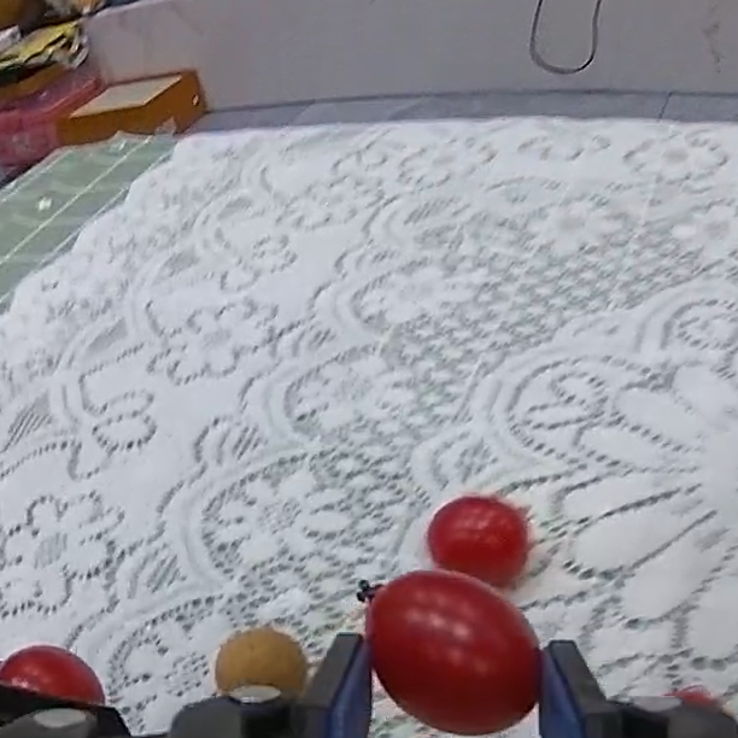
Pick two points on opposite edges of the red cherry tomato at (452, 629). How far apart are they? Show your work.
Physical size ≈ 2.6 cm
Edges: (452, 572), (452, 732)
Size in the image = 732 − 572 = 160 px
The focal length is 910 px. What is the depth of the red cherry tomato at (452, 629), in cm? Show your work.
Depth = focal length × physical size / size in the image = 910 × 2.6 / 160 = 14.8 cm
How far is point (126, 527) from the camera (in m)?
0.341
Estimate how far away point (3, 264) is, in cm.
56.8
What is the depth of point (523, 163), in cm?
52.6
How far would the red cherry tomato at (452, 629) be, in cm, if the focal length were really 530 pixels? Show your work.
Depth = focal length × physical size / size in the image = 530 × 2.6 / 160 = 8.6 cm
